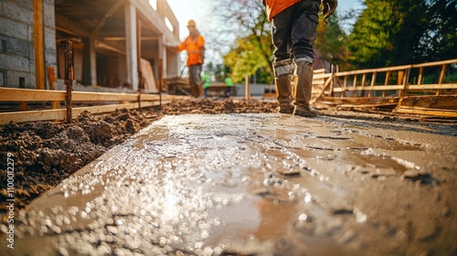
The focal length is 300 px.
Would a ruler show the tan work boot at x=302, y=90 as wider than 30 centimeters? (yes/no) No
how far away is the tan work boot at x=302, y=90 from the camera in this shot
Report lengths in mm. 2479 millimeters
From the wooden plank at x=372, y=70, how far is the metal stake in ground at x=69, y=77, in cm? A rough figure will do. 438 centimeters
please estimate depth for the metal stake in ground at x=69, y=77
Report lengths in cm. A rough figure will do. 187 centimeters
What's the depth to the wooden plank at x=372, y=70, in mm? 4694 millimeters
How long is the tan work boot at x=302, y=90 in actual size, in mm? 462 millimeters
